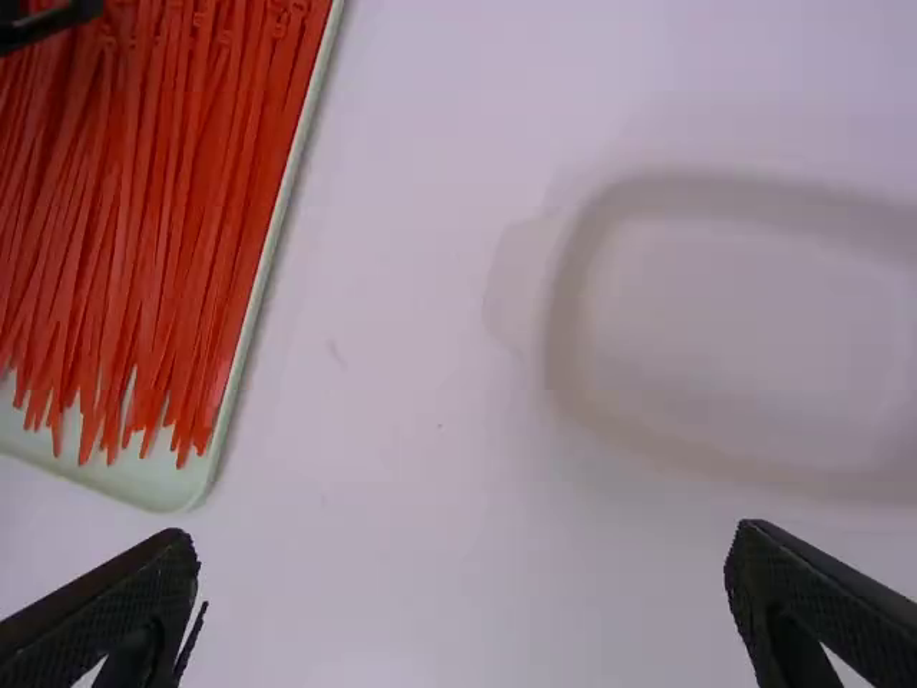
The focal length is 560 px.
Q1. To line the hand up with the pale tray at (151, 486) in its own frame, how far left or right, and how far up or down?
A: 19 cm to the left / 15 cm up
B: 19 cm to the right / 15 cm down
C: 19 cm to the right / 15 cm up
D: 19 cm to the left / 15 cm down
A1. D

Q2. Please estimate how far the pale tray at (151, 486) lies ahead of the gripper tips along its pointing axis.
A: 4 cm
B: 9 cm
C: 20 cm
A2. C

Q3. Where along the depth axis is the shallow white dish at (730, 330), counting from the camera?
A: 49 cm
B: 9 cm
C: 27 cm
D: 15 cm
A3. C

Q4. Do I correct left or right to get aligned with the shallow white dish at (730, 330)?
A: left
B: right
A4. B

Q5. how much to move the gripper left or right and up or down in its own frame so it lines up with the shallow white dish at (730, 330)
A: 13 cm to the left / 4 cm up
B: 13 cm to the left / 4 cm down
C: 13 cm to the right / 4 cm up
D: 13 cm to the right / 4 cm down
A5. D

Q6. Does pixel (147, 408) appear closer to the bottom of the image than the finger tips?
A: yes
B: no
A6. B

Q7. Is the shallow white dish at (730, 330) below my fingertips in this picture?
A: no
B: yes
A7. A

